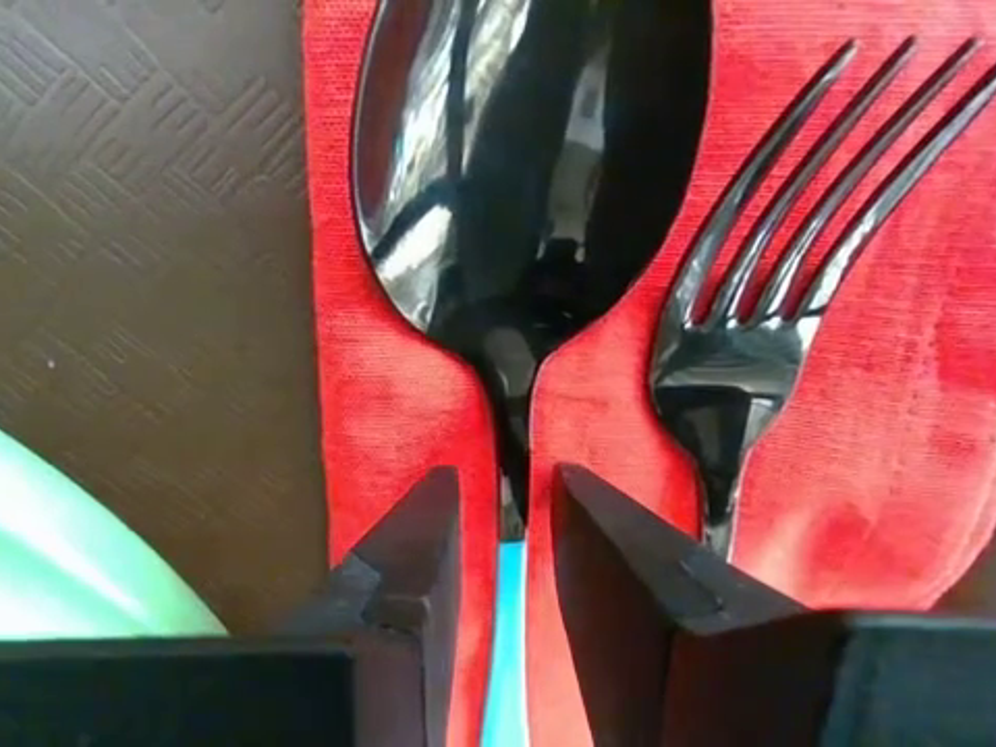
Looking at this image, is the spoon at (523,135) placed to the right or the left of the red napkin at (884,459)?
left
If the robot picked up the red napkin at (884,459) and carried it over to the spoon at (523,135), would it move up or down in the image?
up
